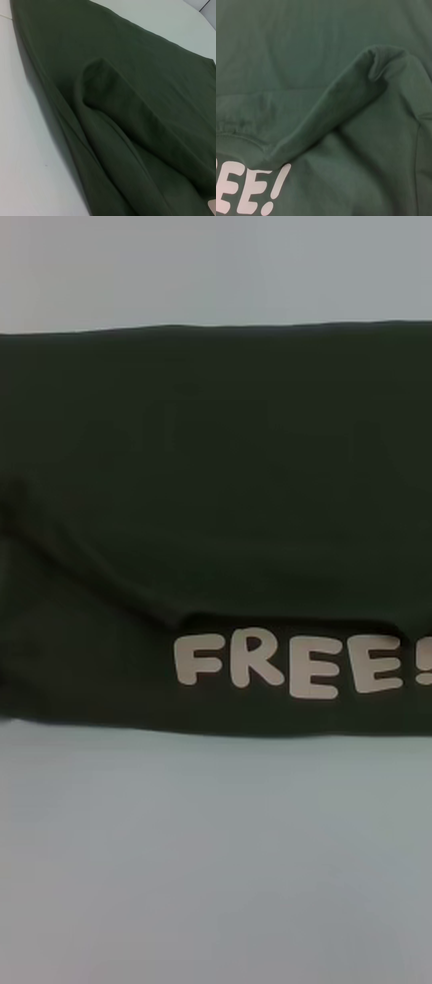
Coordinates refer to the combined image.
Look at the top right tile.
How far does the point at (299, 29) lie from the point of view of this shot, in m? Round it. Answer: 0.33 meters
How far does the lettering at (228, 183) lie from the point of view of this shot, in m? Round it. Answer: 0.29 meters
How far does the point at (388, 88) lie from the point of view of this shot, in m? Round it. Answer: 0.24 meters
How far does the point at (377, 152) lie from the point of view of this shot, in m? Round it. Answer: 0.23 meters
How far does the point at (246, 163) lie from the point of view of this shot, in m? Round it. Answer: 0.26 meters
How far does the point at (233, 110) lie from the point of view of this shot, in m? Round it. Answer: 0.33 meters
